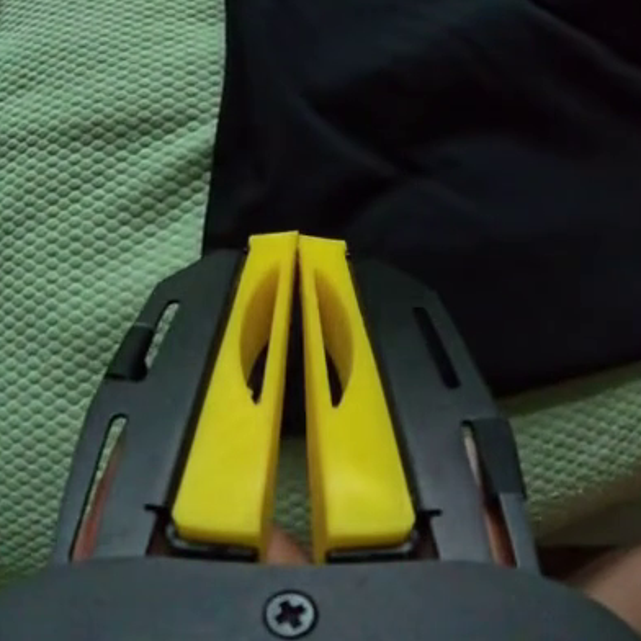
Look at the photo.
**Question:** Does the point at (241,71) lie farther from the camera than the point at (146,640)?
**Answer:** yes

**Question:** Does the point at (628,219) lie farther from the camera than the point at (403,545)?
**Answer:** yes

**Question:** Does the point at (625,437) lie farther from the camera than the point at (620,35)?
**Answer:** no

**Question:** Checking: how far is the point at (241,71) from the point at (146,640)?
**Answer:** 8.6 in

